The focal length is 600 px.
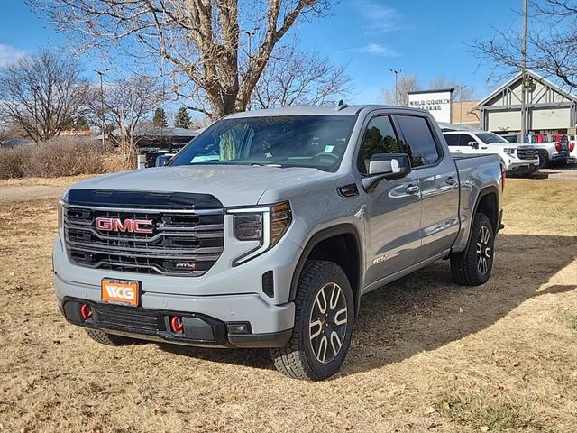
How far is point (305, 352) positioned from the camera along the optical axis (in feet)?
12.3

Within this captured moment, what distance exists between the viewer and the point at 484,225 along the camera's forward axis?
6703mm

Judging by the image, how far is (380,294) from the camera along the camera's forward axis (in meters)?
6.38

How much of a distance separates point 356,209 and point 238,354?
141cm

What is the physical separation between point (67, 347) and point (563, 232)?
8.63 m

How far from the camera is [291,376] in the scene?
392 centimetres

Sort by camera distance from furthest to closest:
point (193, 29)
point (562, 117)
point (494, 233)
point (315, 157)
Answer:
point (562, 117) > point (193, 29) > point (494, 233) > point (315, 157)

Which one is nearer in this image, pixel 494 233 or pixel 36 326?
pixel 36 326

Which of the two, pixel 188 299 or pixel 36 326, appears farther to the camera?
pixel 36 326

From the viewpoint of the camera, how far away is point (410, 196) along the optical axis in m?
5.04

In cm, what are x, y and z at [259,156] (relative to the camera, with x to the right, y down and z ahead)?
(-24, -48, 483)

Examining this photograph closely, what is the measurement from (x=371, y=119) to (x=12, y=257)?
19.2 ft

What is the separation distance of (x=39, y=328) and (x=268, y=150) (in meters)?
2.49

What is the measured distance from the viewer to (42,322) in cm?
532

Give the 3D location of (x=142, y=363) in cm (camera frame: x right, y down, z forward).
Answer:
(-105, 106, 434)

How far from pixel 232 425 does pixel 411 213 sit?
2.45 m

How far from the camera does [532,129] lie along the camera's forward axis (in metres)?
50.5

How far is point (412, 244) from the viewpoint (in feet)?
16.8

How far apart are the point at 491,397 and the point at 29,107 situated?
62889 mm

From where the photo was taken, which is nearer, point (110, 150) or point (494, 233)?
point (494, 233)

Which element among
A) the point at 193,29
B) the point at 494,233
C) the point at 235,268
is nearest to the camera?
the point at 235,268

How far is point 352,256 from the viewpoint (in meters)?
4.35

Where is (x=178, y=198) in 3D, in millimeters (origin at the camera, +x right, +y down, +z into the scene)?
(-652, -110, 3572)
